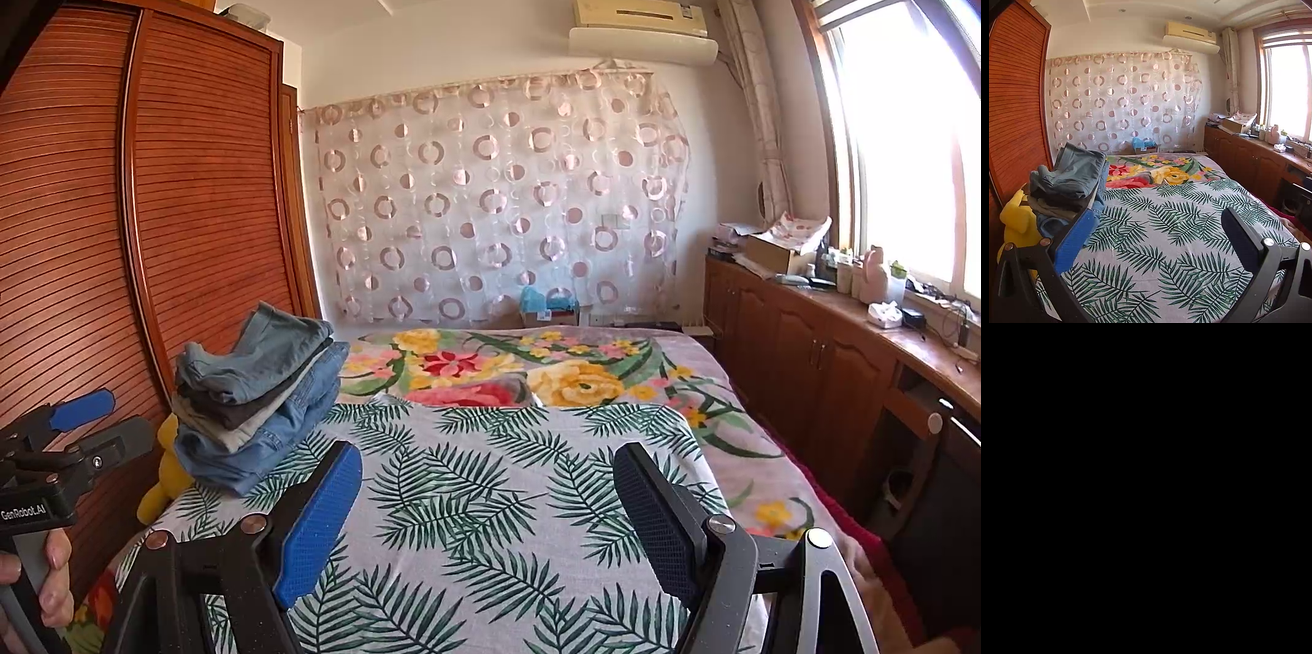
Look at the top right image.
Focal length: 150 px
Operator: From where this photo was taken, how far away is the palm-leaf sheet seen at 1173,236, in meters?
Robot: 0.332 m
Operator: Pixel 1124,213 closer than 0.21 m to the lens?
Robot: No
